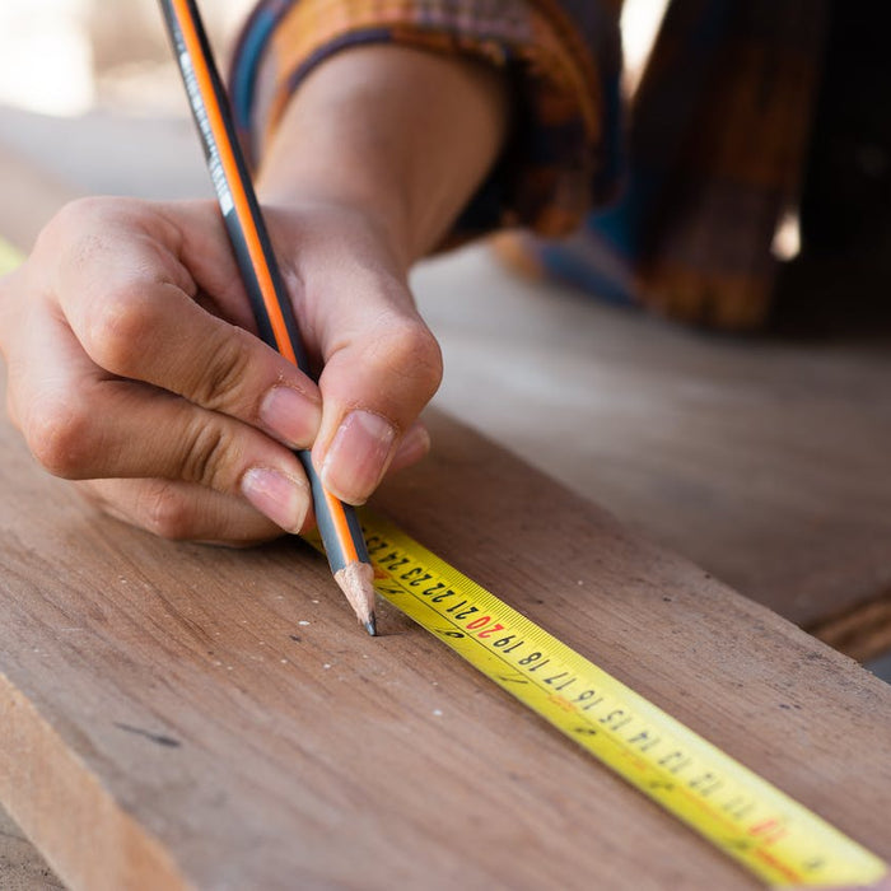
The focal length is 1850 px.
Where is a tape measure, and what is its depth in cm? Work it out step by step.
Pixel: (619, 722)
Endpoints: (364, 528), (848, 885)
Apparent span = √((848 − 364)² + (885 − 528)²) = 601 px
Actual span ≈ 12.5 cm
Depth = focal length × actual span ÷ apparent span = 1850 × 12.5 ÷ 601 = 38.5 cm
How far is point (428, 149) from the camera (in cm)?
56.5
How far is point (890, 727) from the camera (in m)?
0.398
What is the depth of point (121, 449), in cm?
43.8
